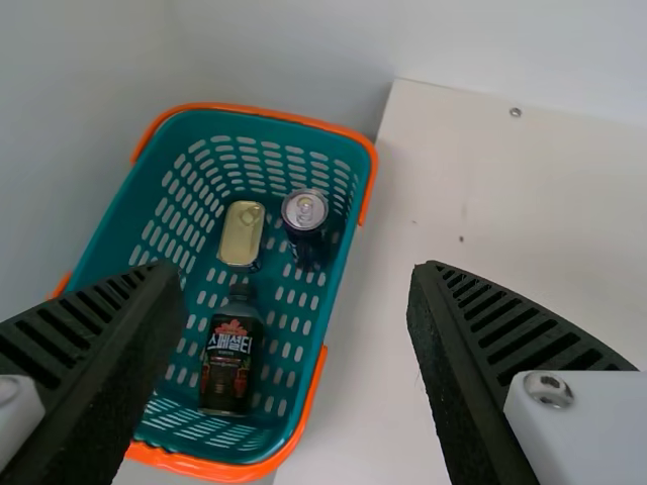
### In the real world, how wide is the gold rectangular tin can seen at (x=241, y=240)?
0.056 m

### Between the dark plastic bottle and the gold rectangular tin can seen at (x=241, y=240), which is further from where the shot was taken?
The gold rectangular tin can

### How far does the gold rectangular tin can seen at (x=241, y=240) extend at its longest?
0.106 m

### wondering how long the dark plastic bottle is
0.163 m

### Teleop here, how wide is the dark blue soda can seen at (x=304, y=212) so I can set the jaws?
0.048 m

